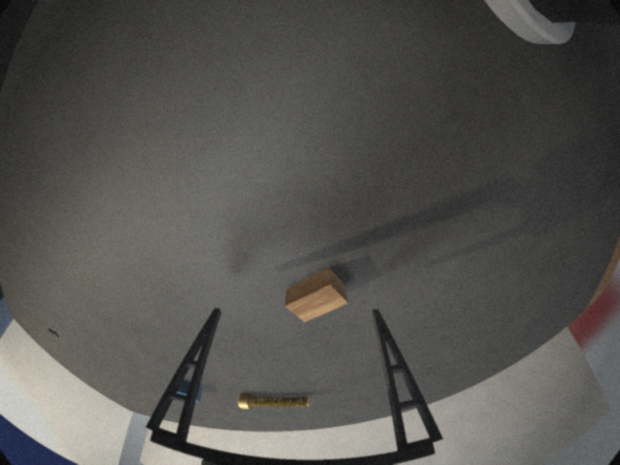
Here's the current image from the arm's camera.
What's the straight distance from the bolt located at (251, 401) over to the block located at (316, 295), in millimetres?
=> 256 mm
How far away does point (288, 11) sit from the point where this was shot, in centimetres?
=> 7 cm
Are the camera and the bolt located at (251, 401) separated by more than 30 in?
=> No
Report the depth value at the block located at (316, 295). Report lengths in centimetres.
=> 14 cm
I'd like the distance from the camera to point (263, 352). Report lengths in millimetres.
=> 207 mm
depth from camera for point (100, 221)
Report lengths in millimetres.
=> 127 mm
